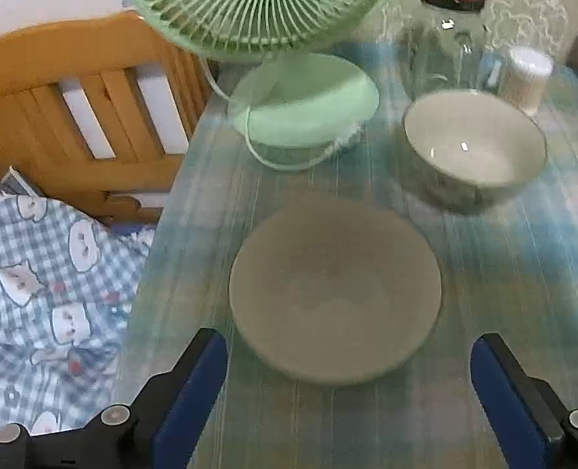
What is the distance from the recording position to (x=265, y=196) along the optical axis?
37.2 centimetres

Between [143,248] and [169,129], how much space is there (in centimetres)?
20.6

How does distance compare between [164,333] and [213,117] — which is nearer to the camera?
[164,333]

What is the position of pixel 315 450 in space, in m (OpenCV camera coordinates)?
(0.014, 0.141, 0.237)

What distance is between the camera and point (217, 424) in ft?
0.836

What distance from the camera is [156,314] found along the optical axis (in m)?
0.311

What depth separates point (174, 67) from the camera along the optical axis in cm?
52.4

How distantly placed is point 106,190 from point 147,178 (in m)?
0.129

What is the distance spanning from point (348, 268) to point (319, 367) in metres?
0.084

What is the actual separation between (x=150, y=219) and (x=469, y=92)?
0.667m

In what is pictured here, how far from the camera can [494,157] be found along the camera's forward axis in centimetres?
33.4

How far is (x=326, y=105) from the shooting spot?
41.4 centimetres

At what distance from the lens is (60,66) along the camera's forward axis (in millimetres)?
530

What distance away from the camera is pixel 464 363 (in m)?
0.257

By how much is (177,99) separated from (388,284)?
0.451 metres

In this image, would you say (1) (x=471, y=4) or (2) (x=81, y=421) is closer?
(1) (x=471, y=4)

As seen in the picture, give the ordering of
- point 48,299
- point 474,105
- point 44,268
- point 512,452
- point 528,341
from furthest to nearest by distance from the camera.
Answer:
1. point 44,268
2. point 48,299
3. point 474,105
4. point 528,341
5. point 512,452

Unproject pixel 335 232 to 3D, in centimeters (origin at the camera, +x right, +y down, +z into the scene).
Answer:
(3.1, -0.1, 27.1)

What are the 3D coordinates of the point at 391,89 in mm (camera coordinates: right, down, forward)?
(121, -176, 455)

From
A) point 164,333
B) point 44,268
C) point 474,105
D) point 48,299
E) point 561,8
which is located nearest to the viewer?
point 164,333

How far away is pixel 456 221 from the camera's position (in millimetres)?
331

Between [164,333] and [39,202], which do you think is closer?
[164,333]

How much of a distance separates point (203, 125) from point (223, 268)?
199mm
